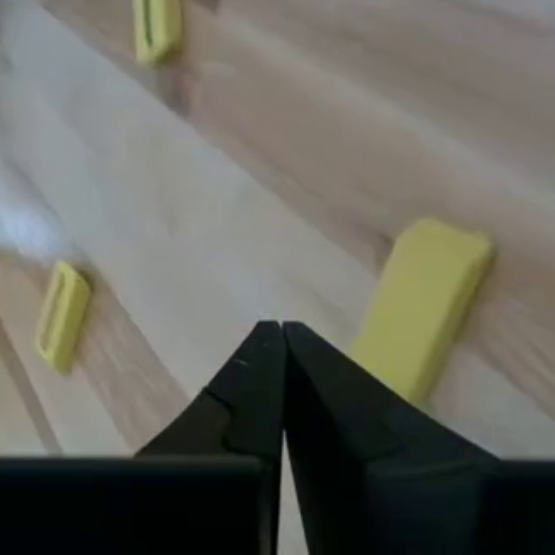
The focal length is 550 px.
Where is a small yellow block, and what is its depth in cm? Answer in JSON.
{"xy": [157, 2], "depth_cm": 24.1}
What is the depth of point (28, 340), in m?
0.325
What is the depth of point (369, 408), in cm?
6.9
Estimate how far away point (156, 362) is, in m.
0.237
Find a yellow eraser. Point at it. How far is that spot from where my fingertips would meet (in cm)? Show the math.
Where the fingertips would meet: pixel (283, 344), depth ≈ 10.9 cm
Yellow eraser: pixel (439, 258), depth ≈ 14.8 cm
Forward = object depth − fingertip depth = 14.8 − 10.9 = 3.9 cm
Right of the fingertips ≈ 4.6 cm
Down from the fingertips ≈ -1.6 cm
Distance = √(forward² + right² + down²) = √(3.9² + 4.6² + (-1.6)²) = 6.2 cm
